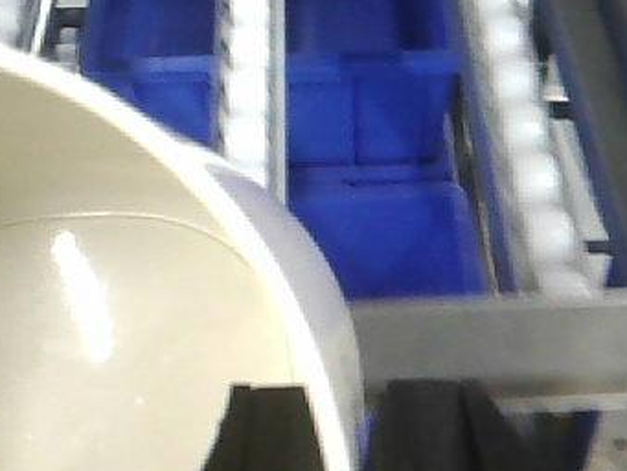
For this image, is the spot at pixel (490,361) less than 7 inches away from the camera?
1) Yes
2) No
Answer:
2
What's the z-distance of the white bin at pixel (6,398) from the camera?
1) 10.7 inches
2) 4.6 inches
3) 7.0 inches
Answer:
3
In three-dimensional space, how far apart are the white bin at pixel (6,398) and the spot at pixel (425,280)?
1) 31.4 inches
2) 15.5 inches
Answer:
1
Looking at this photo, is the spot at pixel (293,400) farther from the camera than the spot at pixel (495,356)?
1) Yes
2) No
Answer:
2
